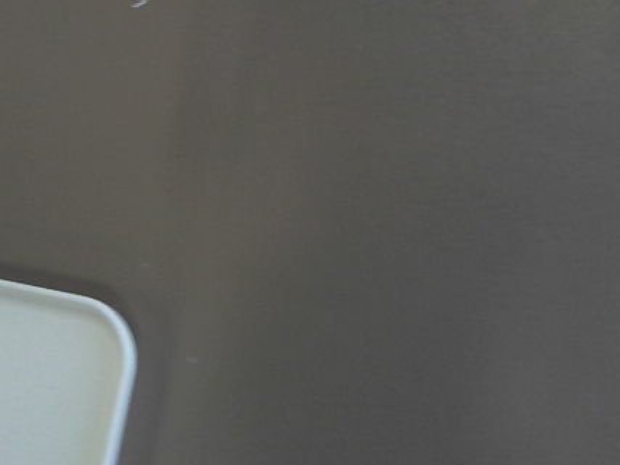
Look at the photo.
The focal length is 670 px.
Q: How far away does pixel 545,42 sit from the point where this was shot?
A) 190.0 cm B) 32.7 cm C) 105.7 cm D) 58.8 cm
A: B
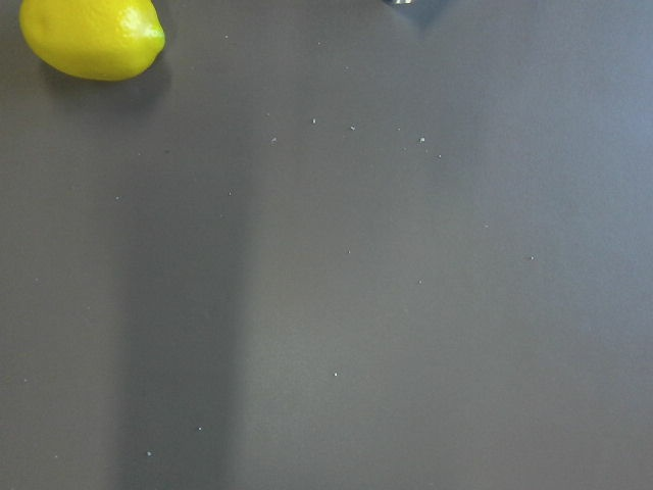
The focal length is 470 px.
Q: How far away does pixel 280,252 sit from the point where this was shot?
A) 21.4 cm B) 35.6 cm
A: B
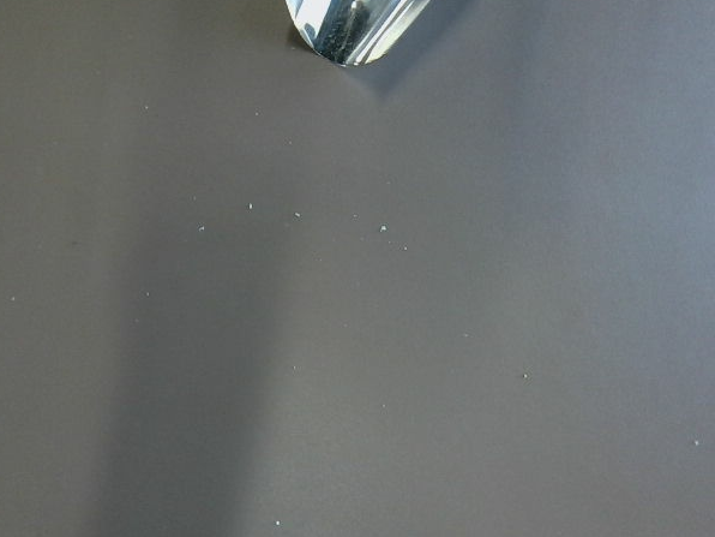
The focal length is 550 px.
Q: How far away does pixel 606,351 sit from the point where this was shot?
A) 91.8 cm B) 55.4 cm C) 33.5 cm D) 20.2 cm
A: C
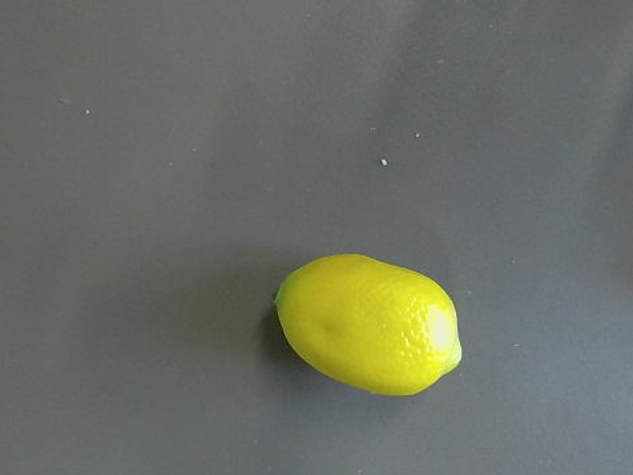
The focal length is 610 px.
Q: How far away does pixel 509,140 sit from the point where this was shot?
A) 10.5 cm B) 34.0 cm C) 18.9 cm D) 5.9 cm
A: B
